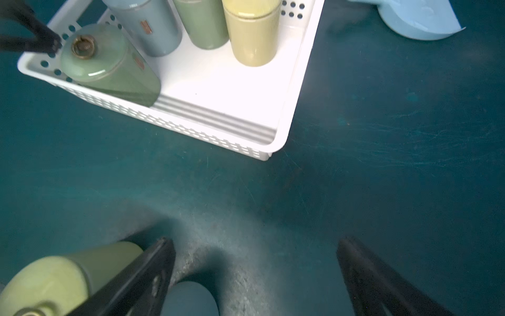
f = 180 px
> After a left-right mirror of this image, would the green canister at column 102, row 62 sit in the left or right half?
right
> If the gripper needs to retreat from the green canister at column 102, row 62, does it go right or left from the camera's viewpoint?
right
